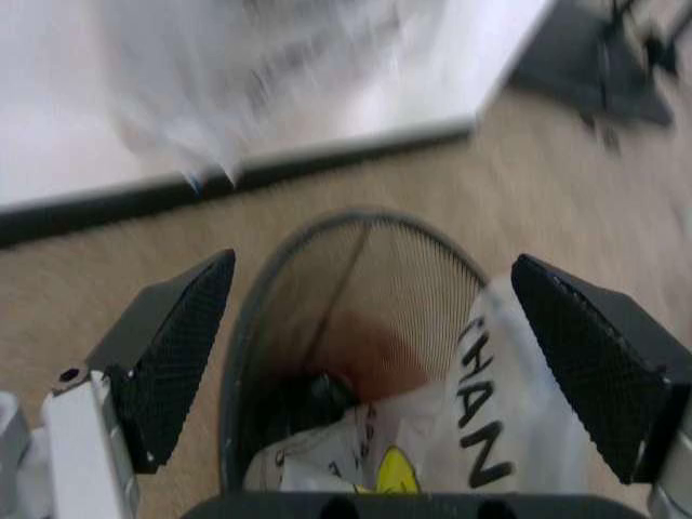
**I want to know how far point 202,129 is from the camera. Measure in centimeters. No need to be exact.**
30 cm

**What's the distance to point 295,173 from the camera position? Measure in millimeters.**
585 mm

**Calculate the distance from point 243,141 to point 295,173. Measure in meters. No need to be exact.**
0.25 m

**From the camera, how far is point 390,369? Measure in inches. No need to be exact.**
16 in

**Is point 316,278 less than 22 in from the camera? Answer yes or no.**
Yes

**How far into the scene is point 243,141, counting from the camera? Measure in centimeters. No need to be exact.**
34 cm

